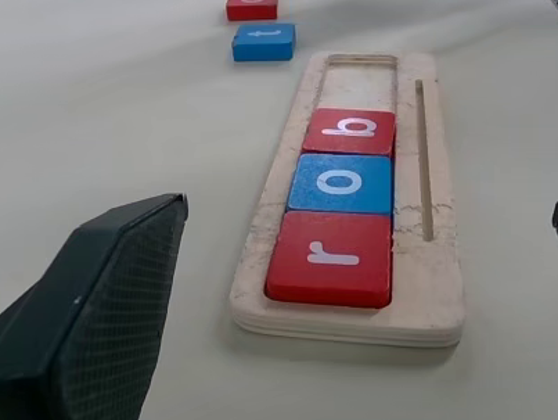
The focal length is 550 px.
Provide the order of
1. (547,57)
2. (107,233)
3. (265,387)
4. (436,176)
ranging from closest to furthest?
(107,233)
(265,387)
(436,176)
(547,57)

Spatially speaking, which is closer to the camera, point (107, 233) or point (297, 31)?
point (107, 233)

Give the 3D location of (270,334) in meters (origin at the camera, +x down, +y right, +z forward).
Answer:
(0.030, -0.002, 0.133)

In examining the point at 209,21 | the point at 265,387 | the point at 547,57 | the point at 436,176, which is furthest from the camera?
the point at 209,21

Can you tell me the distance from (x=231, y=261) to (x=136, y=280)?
3.10 inches

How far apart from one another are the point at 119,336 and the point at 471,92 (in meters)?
0.195

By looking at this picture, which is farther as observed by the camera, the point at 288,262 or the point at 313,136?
the point at 313,136

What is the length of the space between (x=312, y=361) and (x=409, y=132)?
93mm

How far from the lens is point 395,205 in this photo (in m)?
0.155

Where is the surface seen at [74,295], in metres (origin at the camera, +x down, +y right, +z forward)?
(0.010, -0.023, 0.066)

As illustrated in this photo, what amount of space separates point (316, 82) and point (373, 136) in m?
0.057

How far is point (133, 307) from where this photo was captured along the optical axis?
0.252ft

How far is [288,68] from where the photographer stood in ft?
0.839

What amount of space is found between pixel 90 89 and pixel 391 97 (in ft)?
0.446

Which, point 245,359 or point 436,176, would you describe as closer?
point 245,359

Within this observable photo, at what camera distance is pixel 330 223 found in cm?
14.4

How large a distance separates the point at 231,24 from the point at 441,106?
0.146 m

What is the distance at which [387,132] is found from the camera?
0.180 metres

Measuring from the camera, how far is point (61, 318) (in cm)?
6.3

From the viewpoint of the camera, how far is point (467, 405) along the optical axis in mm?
113

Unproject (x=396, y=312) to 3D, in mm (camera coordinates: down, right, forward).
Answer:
(24, 27, 125)

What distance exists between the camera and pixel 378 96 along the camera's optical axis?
216 mm

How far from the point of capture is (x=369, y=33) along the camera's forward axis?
0.285 meters
